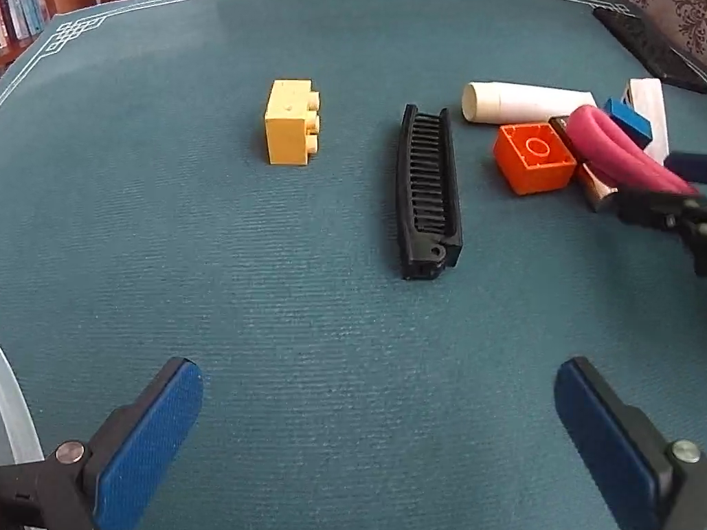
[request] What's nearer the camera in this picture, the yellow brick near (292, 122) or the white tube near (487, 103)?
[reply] yellow brick
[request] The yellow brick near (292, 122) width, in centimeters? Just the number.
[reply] 2.5
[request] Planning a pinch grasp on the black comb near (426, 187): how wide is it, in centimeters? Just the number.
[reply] 2.7
